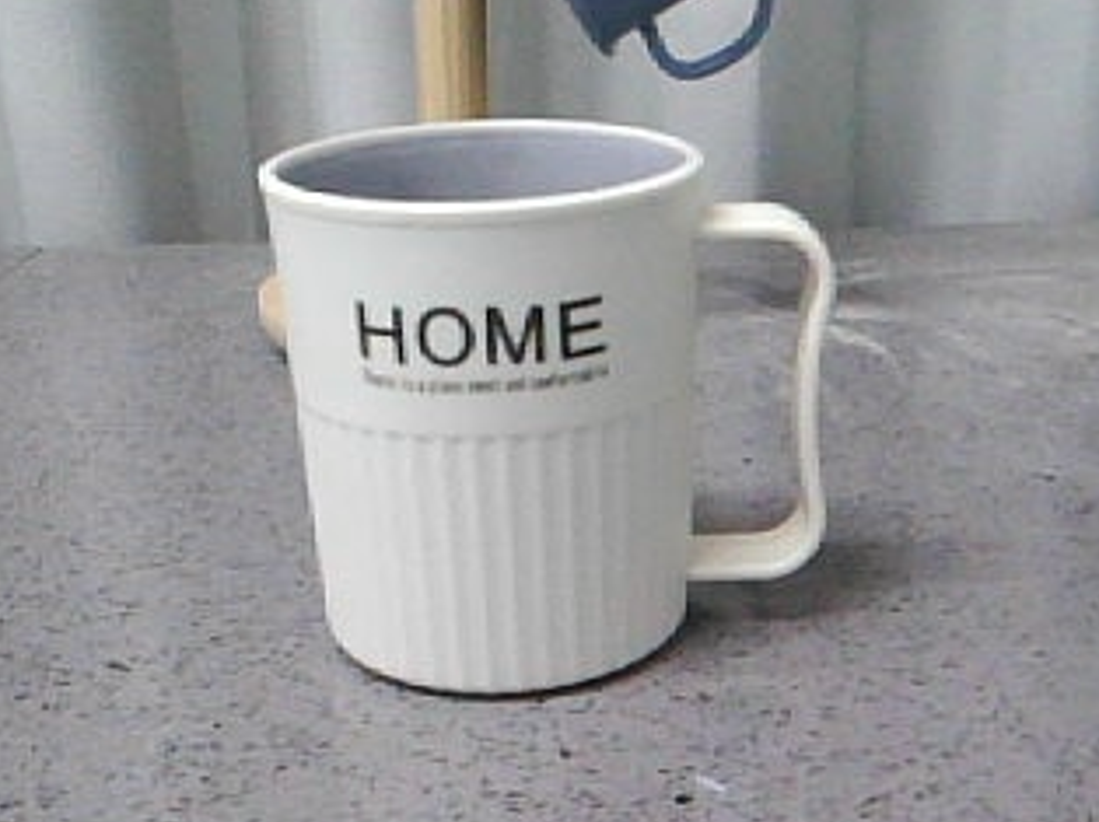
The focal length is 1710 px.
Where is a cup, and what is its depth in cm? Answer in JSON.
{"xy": [495, 271], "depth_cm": 28.7}
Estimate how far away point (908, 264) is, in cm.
63.3
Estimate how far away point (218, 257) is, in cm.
65.7
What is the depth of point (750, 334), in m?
0.554
